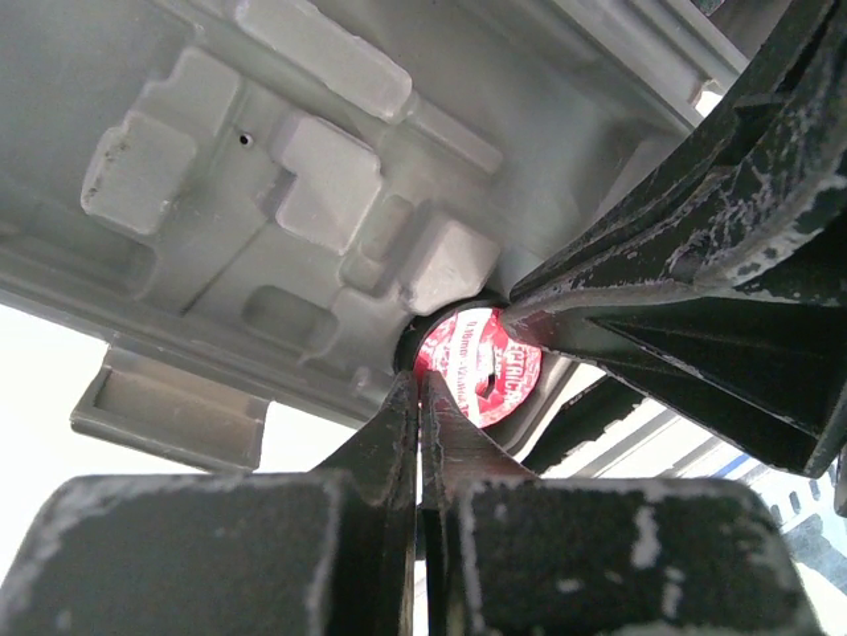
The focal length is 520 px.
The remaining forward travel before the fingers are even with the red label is 8 mm.
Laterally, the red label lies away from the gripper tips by 22 mm right.
